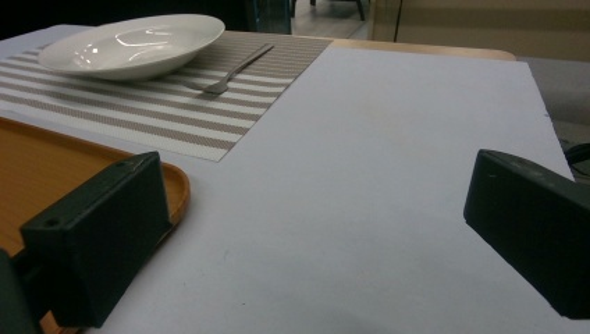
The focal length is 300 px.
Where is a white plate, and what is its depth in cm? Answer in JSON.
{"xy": [135, 49], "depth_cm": 42.0}
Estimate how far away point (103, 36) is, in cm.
41.1
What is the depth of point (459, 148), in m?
0.220
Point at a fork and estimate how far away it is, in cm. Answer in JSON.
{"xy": [216, 88], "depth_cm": 32.2}
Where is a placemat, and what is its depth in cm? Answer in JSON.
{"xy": [189, 121], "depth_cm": 27.3}
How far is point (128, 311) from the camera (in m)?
0.140
